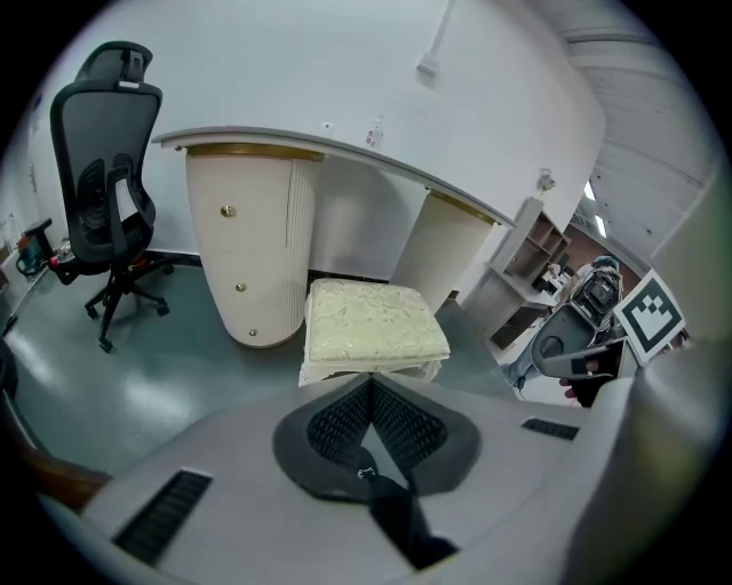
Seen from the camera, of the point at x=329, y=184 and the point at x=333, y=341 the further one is the point at x=329, y=184.
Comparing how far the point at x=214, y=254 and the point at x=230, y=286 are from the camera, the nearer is the point at x=214, y=254.
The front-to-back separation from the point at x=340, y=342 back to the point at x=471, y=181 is 17.1 in.
